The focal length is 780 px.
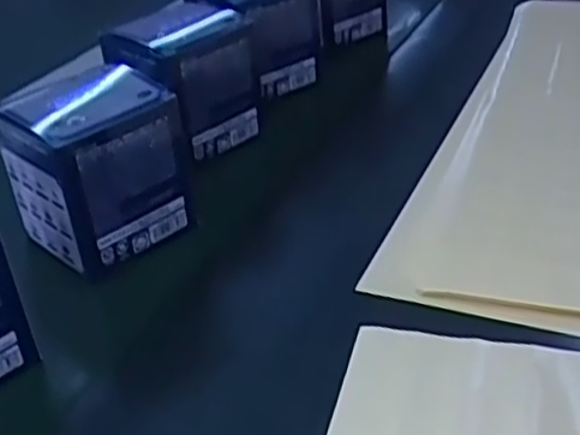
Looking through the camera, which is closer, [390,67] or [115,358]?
[115,358]

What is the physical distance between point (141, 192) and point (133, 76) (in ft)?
0.24

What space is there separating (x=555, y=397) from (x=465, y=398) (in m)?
0.04

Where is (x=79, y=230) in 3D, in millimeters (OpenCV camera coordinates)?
(-119, 7, 443)

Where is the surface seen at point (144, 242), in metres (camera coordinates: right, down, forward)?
(-0.088, 0.015, 0.473)

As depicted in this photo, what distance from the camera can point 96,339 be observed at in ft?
1.50

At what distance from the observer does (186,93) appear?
0.53 metres

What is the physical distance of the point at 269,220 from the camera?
0.60 m

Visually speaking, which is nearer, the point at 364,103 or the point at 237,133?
the point at 237,133

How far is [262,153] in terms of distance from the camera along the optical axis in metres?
0.61

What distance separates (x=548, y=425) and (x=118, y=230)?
25.5cm

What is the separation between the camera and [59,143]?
1.366 ft

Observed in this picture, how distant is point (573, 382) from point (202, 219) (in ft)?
0.83

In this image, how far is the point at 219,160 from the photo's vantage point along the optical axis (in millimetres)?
577

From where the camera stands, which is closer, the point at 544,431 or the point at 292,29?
the point at 544,431

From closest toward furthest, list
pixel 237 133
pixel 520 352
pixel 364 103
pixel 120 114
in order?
1. pixel 520 352
2. pixel 120 114
3. pixel 237 133
4. pixel 364 103

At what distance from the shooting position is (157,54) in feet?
1.71

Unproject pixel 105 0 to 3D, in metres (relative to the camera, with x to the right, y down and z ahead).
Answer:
(-0.272, -0.319, 1.154)

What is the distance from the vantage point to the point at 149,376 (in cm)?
45.8

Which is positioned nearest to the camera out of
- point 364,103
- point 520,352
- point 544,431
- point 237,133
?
point 544,431

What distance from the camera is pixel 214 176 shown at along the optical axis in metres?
0.57

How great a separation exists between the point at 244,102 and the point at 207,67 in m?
0.05

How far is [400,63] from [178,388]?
1.441 ft
